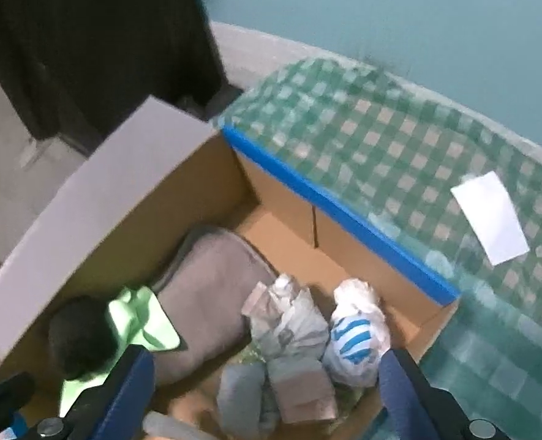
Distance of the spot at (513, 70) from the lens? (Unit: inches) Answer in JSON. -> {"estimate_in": 23}
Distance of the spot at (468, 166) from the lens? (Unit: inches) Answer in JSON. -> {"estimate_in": 29}
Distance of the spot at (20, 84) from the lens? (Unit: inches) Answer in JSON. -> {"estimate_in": 30}
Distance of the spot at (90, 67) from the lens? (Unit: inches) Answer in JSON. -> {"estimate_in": 31}
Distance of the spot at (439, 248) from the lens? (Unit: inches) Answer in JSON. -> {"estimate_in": 27}
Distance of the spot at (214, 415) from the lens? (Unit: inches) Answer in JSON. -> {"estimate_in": 12}
